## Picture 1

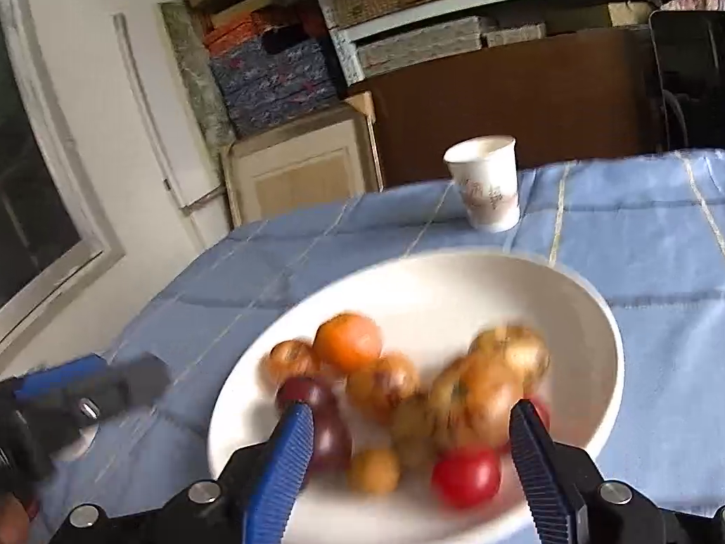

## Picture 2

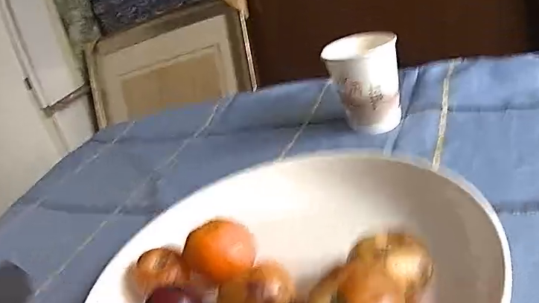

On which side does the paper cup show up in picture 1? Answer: right
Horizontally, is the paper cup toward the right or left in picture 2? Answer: right
